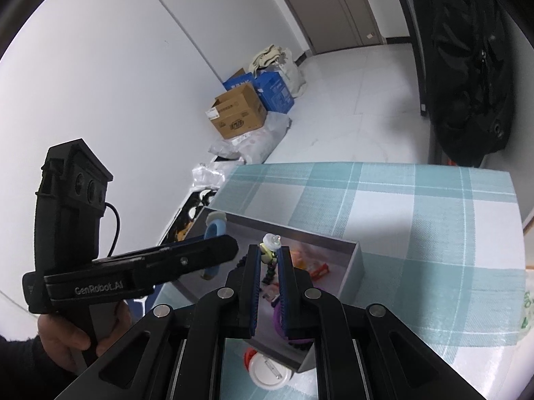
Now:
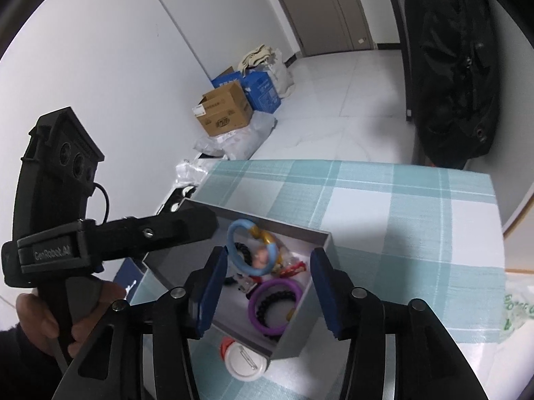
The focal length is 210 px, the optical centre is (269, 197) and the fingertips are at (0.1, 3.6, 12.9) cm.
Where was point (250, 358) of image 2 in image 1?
[274, 367]
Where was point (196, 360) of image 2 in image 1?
[225, 364]
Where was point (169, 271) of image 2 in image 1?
[191, 281]
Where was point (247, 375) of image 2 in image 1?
[271, 384]
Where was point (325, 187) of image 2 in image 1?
[347, 191]
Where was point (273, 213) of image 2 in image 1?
[296, 219]
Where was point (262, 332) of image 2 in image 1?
[287, 342]
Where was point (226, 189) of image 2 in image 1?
[245, 195]
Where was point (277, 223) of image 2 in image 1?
[301, 232]
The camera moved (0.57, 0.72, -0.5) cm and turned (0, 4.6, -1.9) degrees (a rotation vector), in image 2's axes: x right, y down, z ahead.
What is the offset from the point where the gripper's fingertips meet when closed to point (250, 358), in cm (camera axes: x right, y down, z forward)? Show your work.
Match in image 1: (274, 367)
Lens distortion: too large to triangulate
Estimated depth ≈ 14.2 cm
Right of the camera ≈ -1.7 cm
Down from the camera ≈ 14.0 cm
Offset = (right, down, depth) − fingertips = (-1.7, 14.0, 14.2) − (0.1, 3.6, 12.9) = (-1.8, 10.4, 1.3) cm
Would closing now pinch that exact spot? no
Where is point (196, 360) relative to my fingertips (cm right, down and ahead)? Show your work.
Match in image 1: (225, 364)
Lens distortion: too large to triangulate
Estimated depth ≈ 16.2 cm
Right of the camera ≈ -7.7 cm
Down from the camera ≈ 17.2 cm
Offset = (right, down, depth) − fingertips = (-7.7, 17.2, 16.2) − (0.1, 3.6, 12.9) = (-7.8, 13.6, 3.3) cm
Would closing now pinch that exact spot? no
